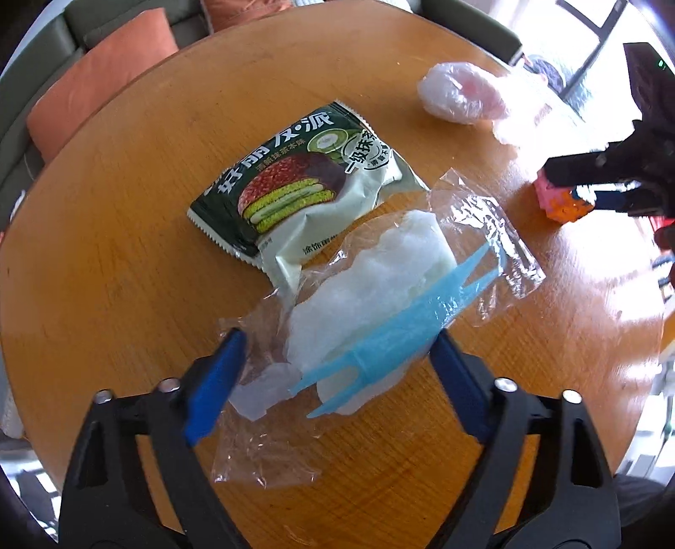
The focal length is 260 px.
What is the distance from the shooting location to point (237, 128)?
0.512ft

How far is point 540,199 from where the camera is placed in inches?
6.23

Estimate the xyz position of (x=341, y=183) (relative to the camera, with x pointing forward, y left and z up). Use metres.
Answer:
(0.115, -0.001, 0.039)

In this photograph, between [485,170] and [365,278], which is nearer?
[365,278]

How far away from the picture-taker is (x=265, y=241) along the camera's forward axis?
112 millimetres

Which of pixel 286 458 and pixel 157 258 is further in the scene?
pixel 157 258

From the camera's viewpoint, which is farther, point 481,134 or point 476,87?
point 481,134

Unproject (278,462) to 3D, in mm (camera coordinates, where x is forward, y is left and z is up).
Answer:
(104, 31, -98)

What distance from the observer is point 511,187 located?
0.525 ft

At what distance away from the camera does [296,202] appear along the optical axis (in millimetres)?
112

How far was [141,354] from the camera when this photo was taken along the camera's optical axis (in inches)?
4.41

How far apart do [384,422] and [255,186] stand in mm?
132

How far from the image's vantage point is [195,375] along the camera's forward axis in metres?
0.074

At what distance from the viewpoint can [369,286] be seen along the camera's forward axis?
0.328 ft

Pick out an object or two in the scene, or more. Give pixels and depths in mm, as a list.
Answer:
- chocolate pie [304, 178]: 115 mm
- round wooden table [126, 270]: 124 mm

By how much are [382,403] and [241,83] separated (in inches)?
10.11

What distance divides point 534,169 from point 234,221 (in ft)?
0.782

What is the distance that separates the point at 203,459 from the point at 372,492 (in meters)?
0.093
